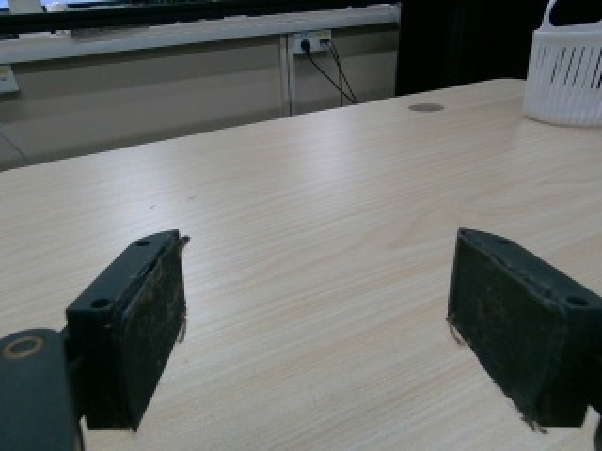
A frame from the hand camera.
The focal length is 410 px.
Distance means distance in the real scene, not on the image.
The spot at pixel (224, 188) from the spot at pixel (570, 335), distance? 0.32 m.
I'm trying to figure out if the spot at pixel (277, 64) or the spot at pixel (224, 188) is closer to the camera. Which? The spot at pixel (224, 188).
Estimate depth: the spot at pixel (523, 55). 1.35 m.
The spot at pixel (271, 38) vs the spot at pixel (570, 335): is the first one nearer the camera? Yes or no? No.
